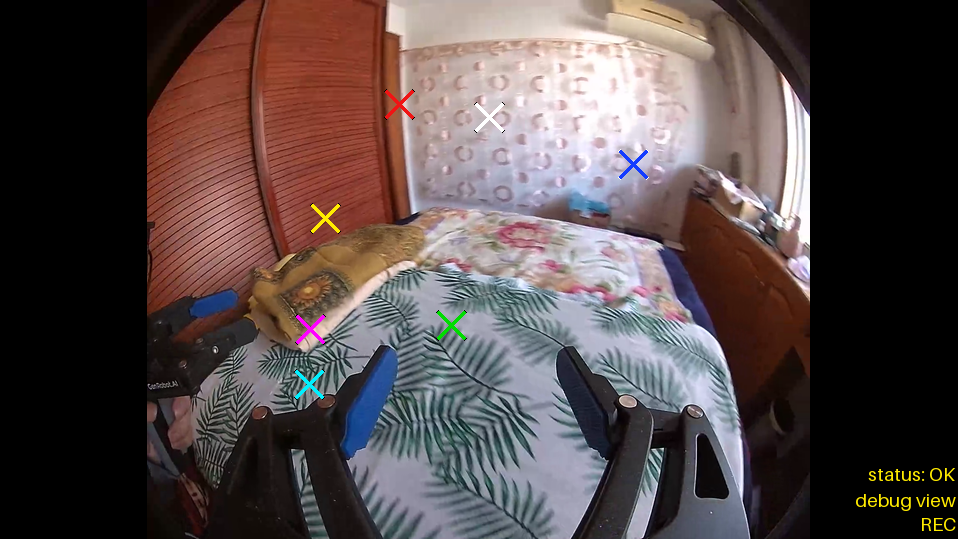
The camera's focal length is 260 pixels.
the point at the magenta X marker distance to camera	29 cm
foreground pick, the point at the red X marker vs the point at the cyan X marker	the point at the cyan X marker
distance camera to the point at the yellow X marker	97 cm
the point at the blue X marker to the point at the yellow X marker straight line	198 cm
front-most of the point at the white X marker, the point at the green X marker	the point at the green X marker
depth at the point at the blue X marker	149 cm
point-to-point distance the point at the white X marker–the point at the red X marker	83 cm
